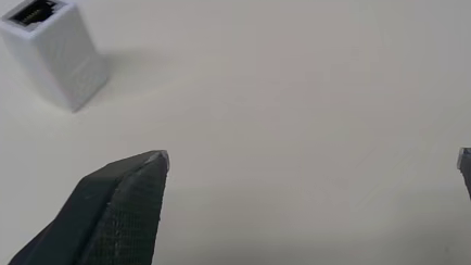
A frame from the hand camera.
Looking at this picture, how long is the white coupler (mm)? 41 millimetres
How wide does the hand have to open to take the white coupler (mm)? 27 millimetres
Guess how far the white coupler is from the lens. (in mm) 140 millimetres
